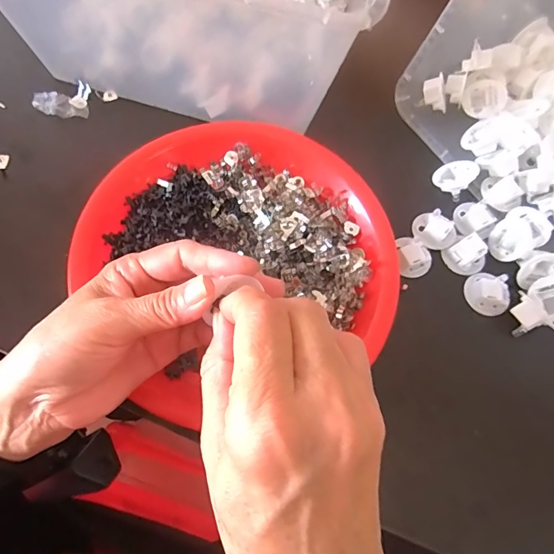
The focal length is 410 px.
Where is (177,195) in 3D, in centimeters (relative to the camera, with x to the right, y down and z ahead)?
(-8.1, -6.6, 31.9)

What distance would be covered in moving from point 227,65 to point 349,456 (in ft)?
1.129

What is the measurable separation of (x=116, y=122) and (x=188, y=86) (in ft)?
0.240

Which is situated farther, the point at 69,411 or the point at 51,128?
the point at 51,128

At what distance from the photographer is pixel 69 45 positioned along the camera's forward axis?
346 millimetres

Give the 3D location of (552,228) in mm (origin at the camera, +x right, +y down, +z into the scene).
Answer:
(202, -37, 331)

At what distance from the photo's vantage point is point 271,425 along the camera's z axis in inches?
5.12

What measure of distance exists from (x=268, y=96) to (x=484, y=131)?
184mm

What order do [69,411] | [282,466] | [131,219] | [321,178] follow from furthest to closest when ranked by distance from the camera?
[321,178] → [131,219] → [69,411] → [282,466]

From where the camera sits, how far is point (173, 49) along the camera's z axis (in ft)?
1.174

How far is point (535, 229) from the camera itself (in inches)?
13.10

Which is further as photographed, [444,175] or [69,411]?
[444,175]

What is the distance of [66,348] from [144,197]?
6.35 inches

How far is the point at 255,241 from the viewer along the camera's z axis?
0.310 meters

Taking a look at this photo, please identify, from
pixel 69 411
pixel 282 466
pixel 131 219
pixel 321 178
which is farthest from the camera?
pixel 321 178

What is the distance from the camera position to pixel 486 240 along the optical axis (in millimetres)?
352

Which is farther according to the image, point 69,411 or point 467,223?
point 467,223

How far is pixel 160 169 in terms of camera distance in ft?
1.063

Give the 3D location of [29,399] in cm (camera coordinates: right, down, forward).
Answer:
(-12.4, 6.1, 19.5)

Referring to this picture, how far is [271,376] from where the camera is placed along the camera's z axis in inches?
5.56

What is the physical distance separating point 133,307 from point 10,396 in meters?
0.077

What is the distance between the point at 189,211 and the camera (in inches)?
12.33

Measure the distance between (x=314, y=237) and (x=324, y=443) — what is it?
0.640 ft
